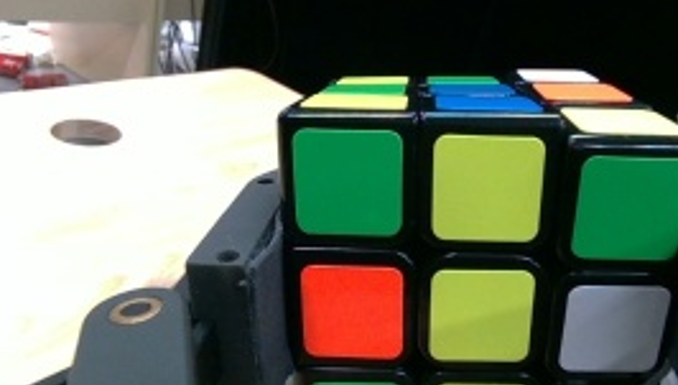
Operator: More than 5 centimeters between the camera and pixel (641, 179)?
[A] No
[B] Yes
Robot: B
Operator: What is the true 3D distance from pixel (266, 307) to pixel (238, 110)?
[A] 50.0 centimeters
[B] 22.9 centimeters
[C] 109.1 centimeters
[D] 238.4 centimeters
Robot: A
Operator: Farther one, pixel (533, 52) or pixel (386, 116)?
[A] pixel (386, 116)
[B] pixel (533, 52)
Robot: B
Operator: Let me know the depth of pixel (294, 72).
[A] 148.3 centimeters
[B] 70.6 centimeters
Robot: A
